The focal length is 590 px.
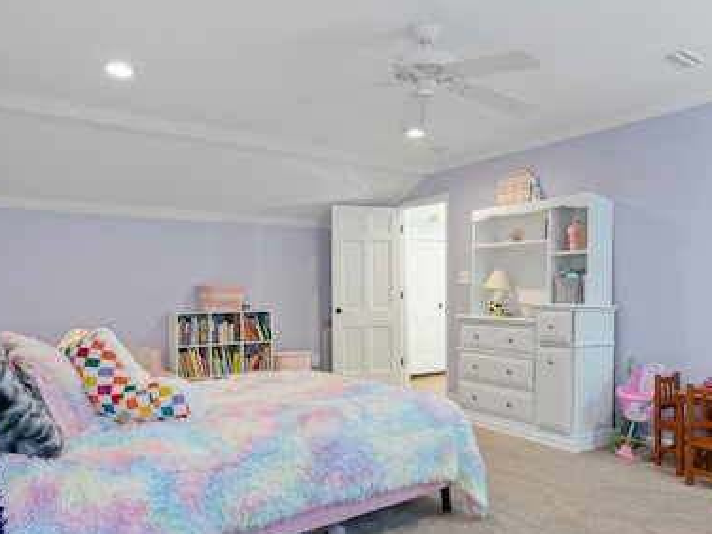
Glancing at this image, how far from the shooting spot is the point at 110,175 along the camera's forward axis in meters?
5.14

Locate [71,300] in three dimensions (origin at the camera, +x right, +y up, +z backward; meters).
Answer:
(-2.44, -0.29, -5.50)

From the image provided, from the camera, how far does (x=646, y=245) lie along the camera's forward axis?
390cm

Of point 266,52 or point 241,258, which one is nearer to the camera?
point 266,52

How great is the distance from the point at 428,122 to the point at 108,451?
3118 mm

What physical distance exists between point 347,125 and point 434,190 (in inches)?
64.1

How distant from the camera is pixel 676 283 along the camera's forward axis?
146 inches

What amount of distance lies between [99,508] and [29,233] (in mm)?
4099

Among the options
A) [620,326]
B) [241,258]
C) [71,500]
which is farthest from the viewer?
[241,258]

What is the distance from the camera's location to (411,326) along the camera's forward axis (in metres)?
7.84

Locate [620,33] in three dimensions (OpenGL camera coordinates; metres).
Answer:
(1.30, 1.15, -2.77)

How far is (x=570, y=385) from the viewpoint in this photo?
3875mm

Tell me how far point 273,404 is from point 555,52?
7.50ft

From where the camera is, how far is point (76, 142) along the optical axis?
4725mm

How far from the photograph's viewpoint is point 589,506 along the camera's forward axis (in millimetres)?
2833

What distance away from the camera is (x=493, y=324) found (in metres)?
4.58

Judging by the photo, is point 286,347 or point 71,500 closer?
point 71,500

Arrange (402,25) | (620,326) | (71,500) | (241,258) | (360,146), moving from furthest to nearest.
(241,258), (360,146), (620,326), (402,25), (71,500)

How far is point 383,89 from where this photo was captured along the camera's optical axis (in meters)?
3.64

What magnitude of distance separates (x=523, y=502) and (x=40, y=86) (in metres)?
3.69

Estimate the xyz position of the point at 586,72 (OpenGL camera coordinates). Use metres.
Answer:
(1.34, 1.13, -3.29)

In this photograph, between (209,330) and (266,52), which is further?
(209,330)

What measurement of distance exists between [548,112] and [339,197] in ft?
8.44
